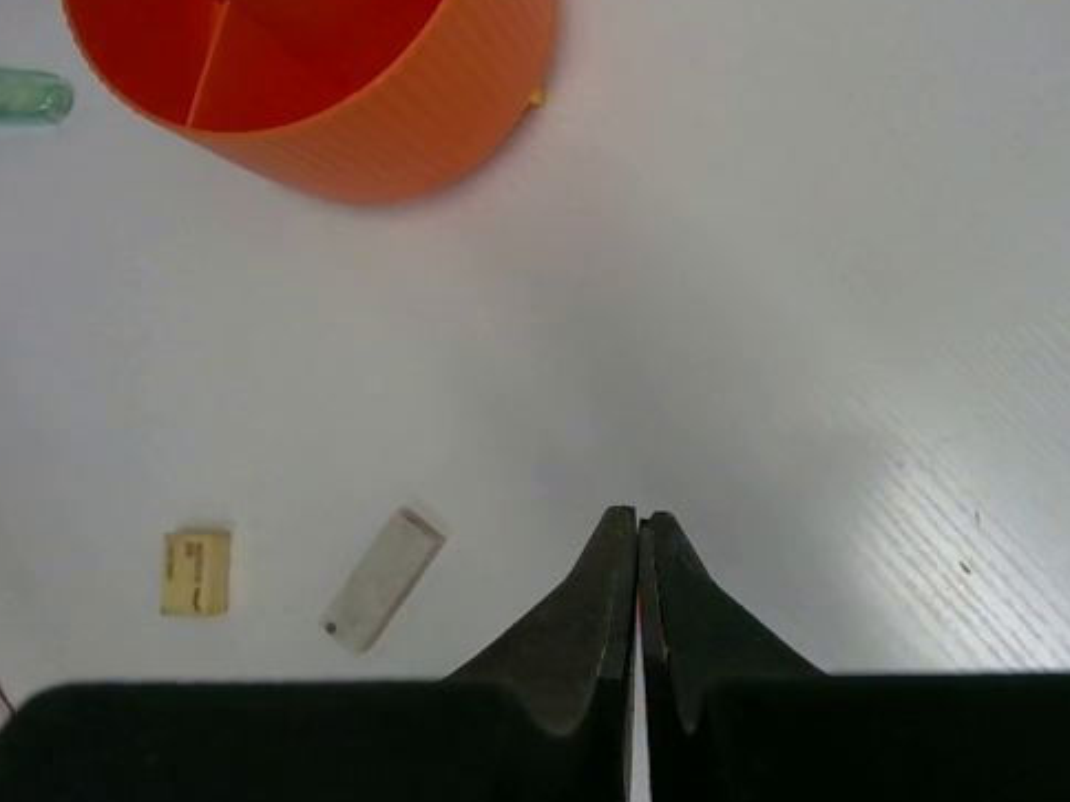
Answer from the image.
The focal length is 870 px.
**Question:** Is the beige block located at (197, 573) too broad to fit between fingers with a 1 centimetre opening? Answer yes or no.
**Answer:** yes

**Question:** In image coordinates, is the pale block located at (383, 575) located right or left of the beige block located at (197, 573)?
**Answer:** right

